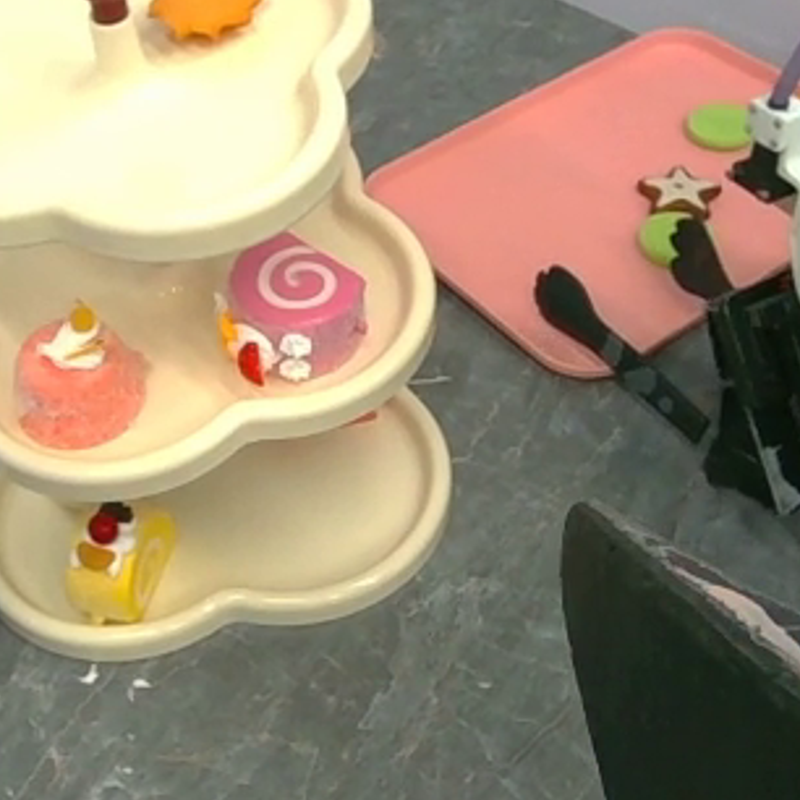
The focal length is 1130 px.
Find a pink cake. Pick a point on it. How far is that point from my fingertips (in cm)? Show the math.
Where the fingertips would meet: at (230, 537), depth ~ 14.9 cm
Pink cake: at (77, 372), depth ~ 46.0 cm
Forward = object depth - fingertip depth = 46.0 - 14.9 = 31.1 cm
Right of the fingertips ~ -6.6 cm
Down from the fingertips ~ -2.8 cm
Straight-line distance = sqrt(forward**2 + right**2 + down**2) = sqrt(31.1**2 + (-6.6)**2 + (-2.8)**2) = 31.9 cm
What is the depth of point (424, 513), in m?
0.56
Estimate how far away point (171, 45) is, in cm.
44.2
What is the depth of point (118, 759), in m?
0.51
